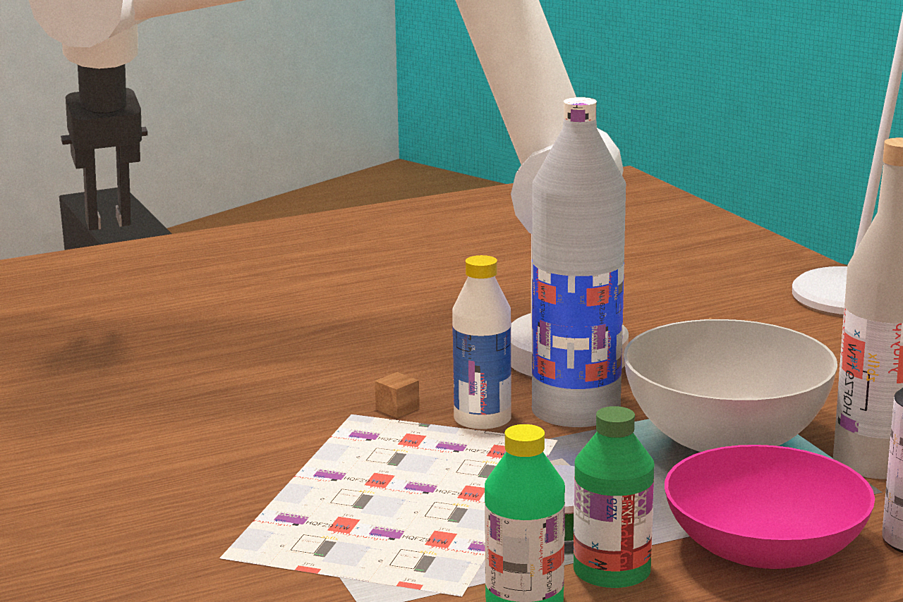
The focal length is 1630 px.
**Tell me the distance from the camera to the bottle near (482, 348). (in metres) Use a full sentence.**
The camera depth at the bottle near (482, 348) is 1.54 m.

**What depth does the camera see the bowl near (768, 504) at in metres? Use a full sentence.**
The distance between the lens and the bowl near (768, 504) is 1.39 m.

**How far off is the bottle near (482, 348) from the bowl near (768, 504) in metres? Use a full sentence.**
distance from the bowl near (768, 504) to the bottle near (482, 348) is roughly 0.31 m

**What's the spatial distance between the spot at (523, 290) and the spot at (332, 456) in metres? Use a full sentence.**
Measured point to point, the spot at (523, 290) and the spot at (332, 456) are 0.49 m apart.

